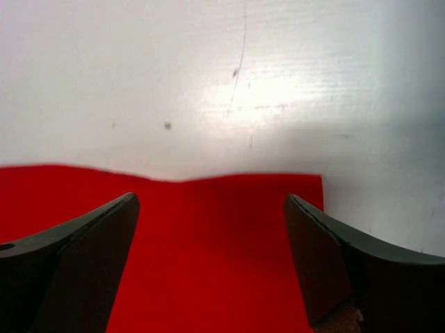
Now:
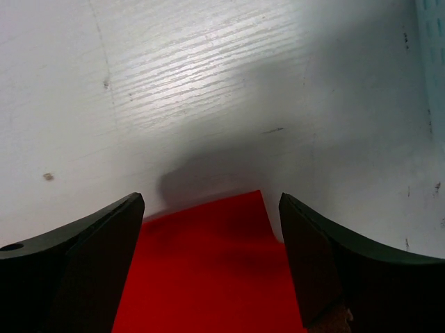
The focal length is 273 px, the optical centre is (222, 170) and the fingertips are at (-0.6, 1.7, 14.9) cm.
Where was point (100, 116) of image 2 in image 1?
[222, 94]
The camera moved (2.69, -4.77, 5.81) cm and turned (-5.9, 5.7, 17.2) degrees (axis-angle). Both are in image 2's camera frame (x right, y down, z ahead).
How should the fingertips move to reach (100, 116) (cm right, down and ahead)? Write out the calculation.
Match in image 1: (222, 94)
Lens distortion: small
Corrected for the turn = (222, 94) rotated by (5.9, -5.7, -17.2) degrees = (167, 70)
Parallax in x = 167 - 100 = 67 px
Pixels from centre = 167 - 222 = -55 px
Depth = (focal length × move right - pixels from centre × move ahead) / parallax = (273 × 2.69 - (-55) × 5.81) / 67 = (734.37 - (-319.55)) / 67 = 1053.92 / 67 = 15.7 cm
Right of the camera = (x - centre x) × depth / focal length = (100 - 222) × 15.7 / 273 = -7.0 cm
Down from the camera = (y - centre y) × depth / focal length = (116 - 170) × 15.7 / 273 = -3.1 cm
From the fingertips = (right, down, depth) - fingertips = (-7.0, -3.1, 15.7) - (-0.6, 1.7, 14.9) = (-6.4, -4.8, 0.8) cm
Between the fingers? no
